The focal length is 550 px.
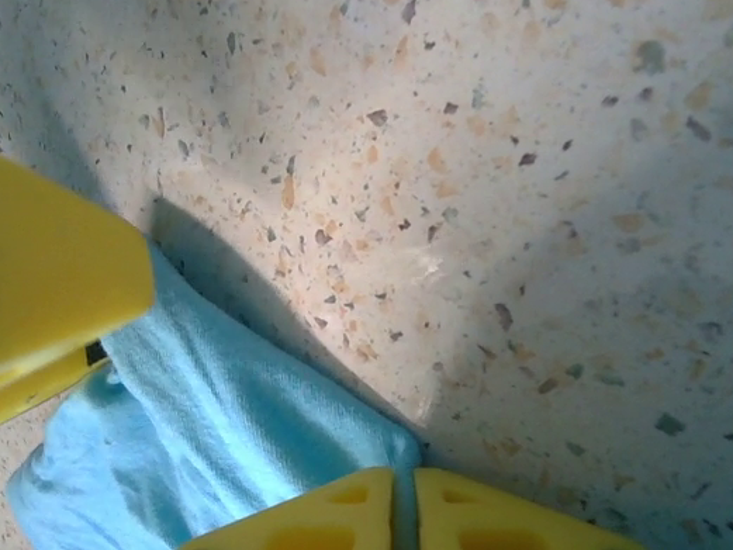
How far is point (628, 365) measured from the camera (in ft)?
0.227

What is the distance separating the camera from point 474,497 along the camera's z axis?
0.076 metres

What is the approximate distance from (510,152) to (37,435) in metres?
0.212

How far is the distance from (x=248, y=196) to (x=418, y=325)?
44 mm

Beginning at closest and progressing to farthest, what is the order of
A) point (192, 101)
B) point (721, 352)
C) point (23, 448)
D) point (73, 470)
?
1. point (721, 352)
2. point (192, 101)
3. point (73, 470)
4. point (23, 448)

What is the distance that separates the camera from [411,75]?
0.265ft

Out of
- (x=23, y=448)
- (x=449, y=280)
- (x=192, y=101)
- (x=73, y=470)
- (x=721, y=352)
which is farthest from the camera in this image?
(x=23, y=448)

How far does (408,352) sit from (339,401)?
1.8cm

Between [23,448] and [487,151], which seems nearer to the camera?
[487,151]

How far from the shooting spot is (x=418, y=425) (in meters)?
0.093

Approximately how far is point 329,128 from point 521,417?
5.5cm

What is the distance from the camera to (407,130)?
8.3cm

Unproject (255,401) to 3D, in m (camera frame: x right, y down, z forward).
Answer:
(-0.021, 0.024, 0.106)

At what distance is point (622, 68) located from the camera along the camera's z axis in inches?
2.48

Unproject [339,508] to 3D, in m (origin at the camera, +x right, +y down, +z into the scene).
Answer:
(-0.004, 0.031, 0.073)

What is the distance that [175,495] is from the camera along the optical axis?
0.445 ft

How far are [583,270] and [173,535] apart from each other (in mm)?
118

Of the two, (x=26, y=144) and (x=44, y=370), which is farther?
(x=26, y=144)

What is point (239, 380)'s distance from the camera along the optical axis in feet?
0.353

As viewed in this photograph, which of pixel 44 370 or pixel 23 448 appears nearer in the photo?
pixel 44 370

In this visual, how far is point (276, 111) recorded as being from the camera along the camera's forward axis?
0.326 ft

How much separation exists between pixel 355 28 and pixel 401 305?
0.144 feet

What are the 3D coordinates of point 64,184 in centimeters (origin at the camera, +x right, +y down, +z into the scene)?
(-8.3, -2.5, 15.5)
